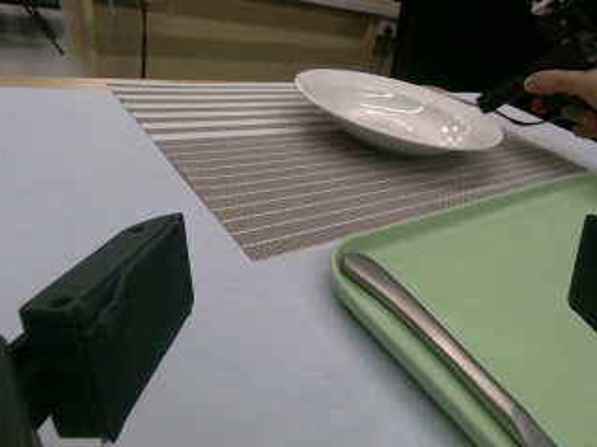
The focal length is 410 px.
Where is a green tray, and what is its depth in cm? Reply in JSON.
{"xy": [521, 270], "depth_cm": 25.6}
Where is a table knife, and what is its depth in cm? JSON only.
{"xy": [437, 343], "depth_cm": 17.9}
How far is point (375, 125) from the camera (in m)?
0.43
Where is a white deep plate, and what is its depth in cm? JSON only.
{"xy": [400, 112], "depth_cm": 47.4}
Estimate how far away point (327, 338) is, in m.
0.18
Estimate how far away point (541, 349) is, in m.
0.20
